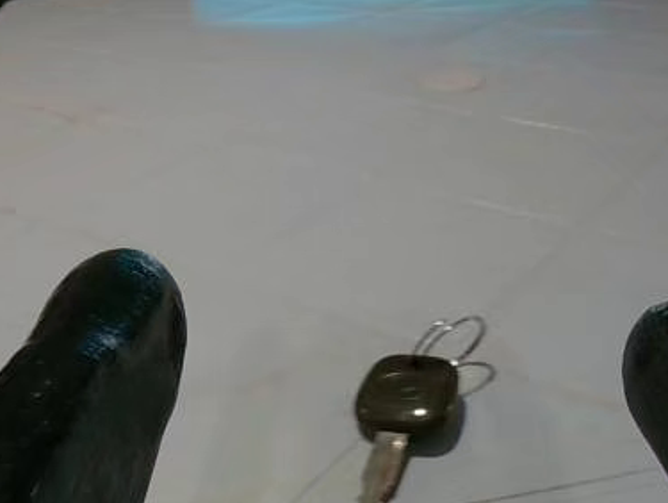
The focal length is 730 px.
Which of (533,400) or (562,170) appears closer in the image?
(533,400)

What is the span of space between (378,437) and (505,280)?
4.29 inches

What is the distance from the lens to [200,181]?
40.1 cm

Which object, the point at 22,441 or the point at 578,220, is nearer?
the point at 22,441

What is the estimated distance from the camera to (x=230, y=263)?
0.33m

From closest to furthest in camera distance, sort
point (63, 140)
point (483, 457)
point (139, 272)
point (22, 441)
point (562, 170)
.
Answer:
point (22, 441) → point (139, 272) → point (483, 457) → point (562, 170) → point (63, 140)

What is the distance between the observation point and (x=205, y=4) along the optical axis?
2.854 ft

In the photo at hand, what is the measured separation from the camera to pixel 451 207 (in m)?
0.36

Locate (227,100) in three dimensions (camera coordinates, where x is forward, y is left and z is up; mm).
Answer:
(505, 73, 103)

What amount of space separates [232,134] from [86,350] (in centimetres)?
38.8

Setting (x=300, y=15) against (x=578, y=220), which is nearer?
(x=578, y=220)

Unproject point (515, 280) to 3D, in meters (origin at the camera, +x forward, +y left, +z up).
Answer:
(0.305, -0.077, -0.013)

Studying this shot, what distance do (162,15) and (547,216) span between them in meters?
0.63

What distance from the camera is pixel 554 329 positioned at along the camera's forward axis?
277 millimetres

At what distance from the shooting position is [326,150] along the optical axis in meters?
0.43

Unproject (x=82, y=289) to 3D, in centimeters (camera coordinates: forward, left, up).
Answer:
(8.8, 3.0, -0.5)

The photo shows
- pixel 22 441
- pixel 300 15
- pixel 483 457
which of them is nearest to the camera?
pixel 22 441

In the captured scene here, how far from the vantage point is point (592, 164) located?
1.309 feet

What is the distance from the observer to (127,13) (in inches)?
33.72

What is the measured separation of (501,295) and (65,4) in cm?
76.9

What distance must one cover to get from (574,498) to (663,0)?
2.561 feet

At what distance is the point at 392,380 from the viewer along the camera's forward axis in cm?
23.9

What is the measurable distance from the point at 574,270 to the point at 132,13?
2.299 ft
